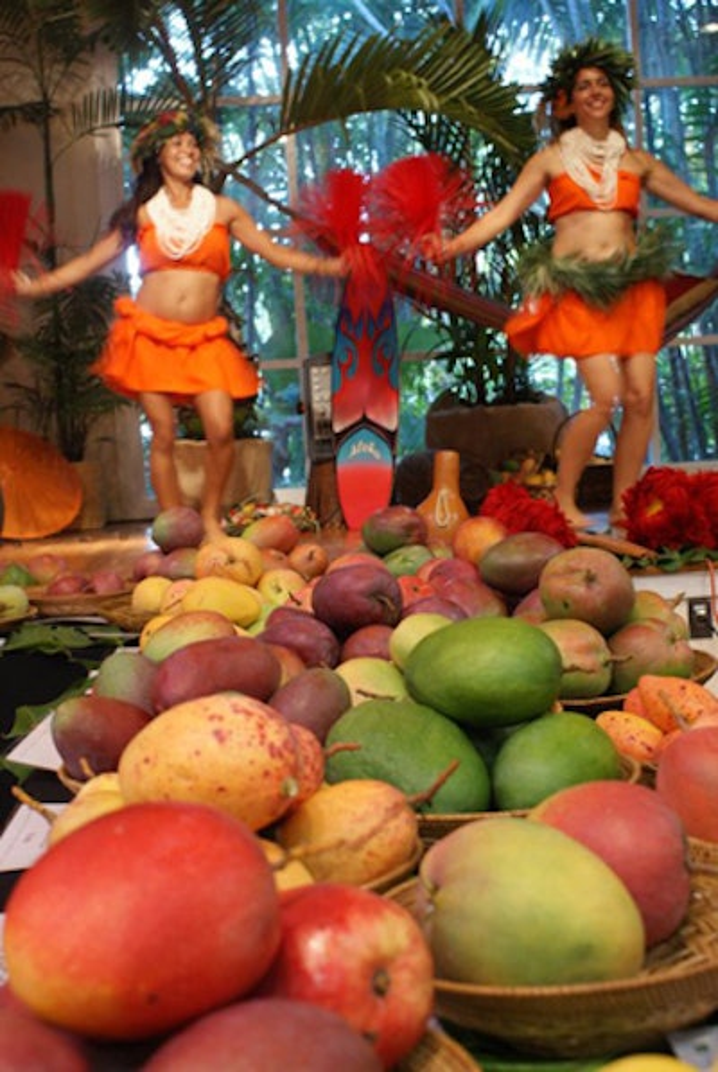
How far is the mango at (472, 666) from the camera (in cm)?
110.3
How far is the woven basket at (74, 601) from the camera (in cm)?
283.4
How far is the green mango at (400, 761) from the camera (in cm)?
103.8
